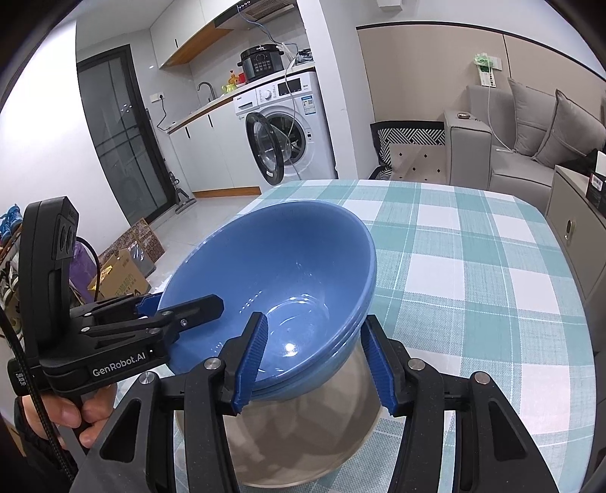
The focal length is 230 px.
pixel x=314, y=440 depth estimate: 5.6in
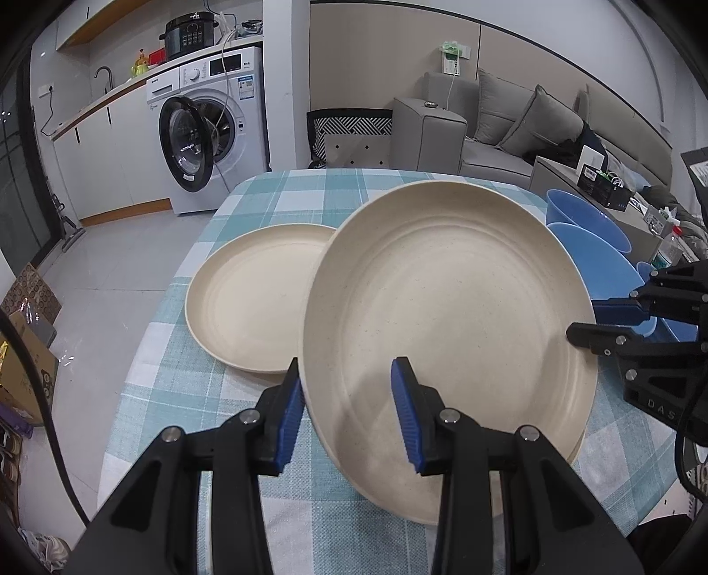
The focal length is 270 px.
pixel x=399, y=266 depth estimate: 6.2in
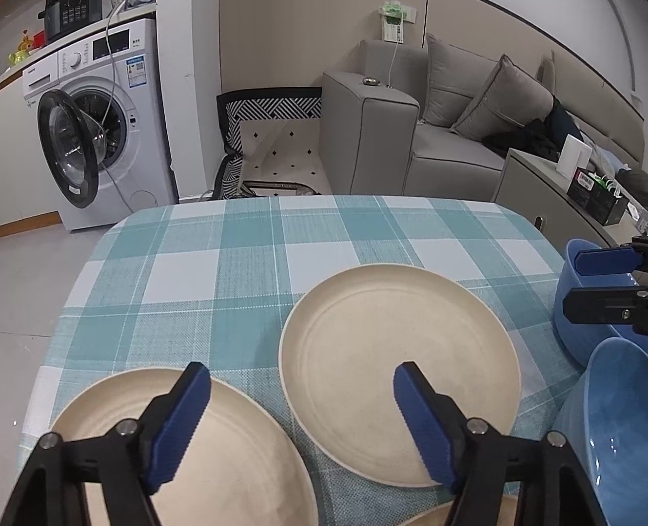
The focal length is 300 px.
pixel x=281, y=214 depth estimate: 15.1in
